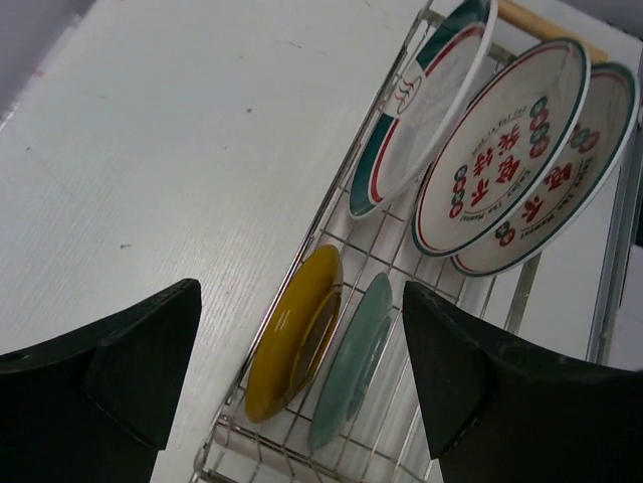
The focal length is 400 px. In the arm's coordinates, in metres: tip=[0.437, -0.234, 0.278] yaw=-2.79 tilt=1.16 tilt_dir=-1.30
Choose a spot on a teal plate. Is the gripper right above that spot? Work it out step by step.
Teal plate: pixel (360, 349)
Going straight down, the gripper lands at: (275, 316)
Offset right in the image ≈ 0.056 m
Offset up in the image ≈ -0.021 m
Image right, in the arm's axes = (cos(yaw), sin(yaw)) = (cos(-2.79), sin(-2.79)) = (-0.939, -0.344)
Image up, in the arm's axes = (-sin(yaw), cos(yaw)) = (0.344, -0.939)
Move = offset right × image right + offset up × image up = 0.056 × (-0.939, -0.344) + (-0.021) × (0.344, -0.939) = (-0.060, 0.000) m
New position = tip + move = (0.437, -0.234) + (-0.060, 0.000) = (0.377, -0.234) m
Distance to move = √((-0.060)² + 0.000²) = 0.060 m
Lined up (within 0.02 m)? 0.060 ≥ 0.02, so no
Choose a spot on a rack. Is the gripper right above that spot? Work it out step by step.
Rack: pixel (380, 447)
Going straight down, the gripper lands at: (275, 316)
Offset right in the image ≈ 0.121 m
Offset up in the image ≈ -0.116 m
Image right, in the arm's axes = (cos(yaw), sin(yaw)) = (cos(-2.79), sin(-2.79)) = (-0.939, -0.344)
Image up, in the arm's axes = (-sin(yaw), cos(yaw)) = (0.344, -0.939)
Move = offset right × image right + offset up × image up = 0.121 × (-0.939, -0.344) + (-0.116) × (0.344, -0.939) = (-0.154, 0.067) m
New position = tip + move = (0.437, -0.234) + (-0.154, 0.067) = (0.283, -0.167) m
Distance to move = √((-0.154)² + 0.067²) = 0.168 m
Lined up (within 0.02 m)? 0.168 ≥ 0.02, so no
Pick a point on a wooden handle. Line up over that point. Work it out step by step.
Wooden handle: pixel (534, 27)
Going straight down, the gripper lands at: (275, 316)
Offset right in the image ≈ 0.208 m
Offset up in the image ≈ 0.241 m
Image right, in the arm's axes = (cos(yaw), sin(yaw)) = (cos(-2.79), sin(-2.79)) = (-0.939, -0.344)
Image up, in the arm's axes = (-sin(yaw), cos(yaw)) = (0.344, -0.939)
Move = offset right × image right + offset up × image up = 0.208 × (-0.939, -0.344) + 0.241 × (0.344, -0.939) = (-0.112, -0.298) m
New position = tip + move = (0.437, -0.234) + (-0.112, -0.298) = (0.325, -0.532) m
Distance to move = √((-0.112)² + (-0.298)²) = 0.318 m
Lined up already (within 0.02 m)? 0.318 ≥ 0.02, so no
